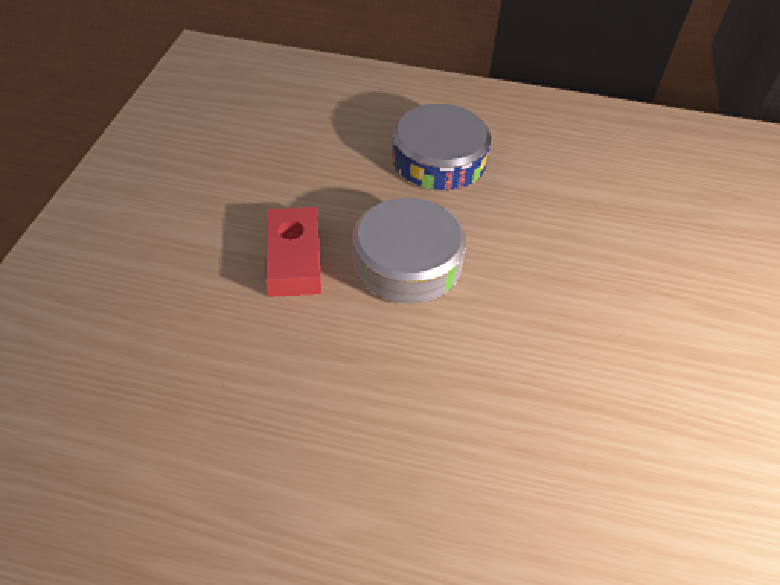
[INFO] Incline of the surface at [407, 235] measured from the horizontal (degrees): 0
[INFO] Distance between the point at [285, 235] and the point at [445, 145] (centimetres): 15.5
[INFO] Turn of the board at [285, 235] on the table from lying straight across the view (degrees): 84
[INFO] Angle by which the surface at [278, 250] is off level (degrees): 0
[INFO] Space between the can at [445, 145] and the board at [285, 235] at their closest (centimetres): 8.8
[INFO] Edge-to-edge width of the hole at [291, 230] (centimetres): 2.0
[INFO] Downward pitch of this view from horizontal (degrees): 51
